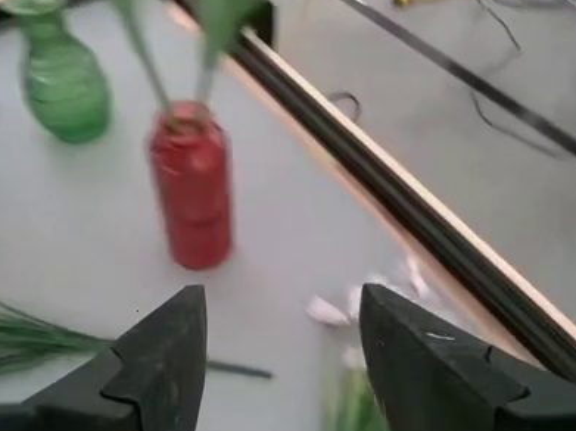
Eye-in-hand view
Question: How far from the camera would you say the spot at x=402, y=259 is in inches?
Answer: 15.3

Question: How far is the spot at x=56, y=53 from me, looking through this camera in inches?
Answer: 14.9

Question: Given the spot at x=276, y=205 and the spot at x=240, y=297, return the one closer to the camera.
Answer: spot at x=240, y=297

Question: How far away from the viewer does the spot at x=150, y=144 sit in inches?
Answer: 11.4

Question: Estimate depth: the spot at x=149, y=93. Give it in inches.
Answer: 19.4

Question: I want to know how far the spot at x=150, y=144 is from the spot at x=56, y=53. Give it in inches.
Answer: 6.6

Question: How far from the camera would you say the spot at x=473, y=122 is in inches?
Answer: 71.8

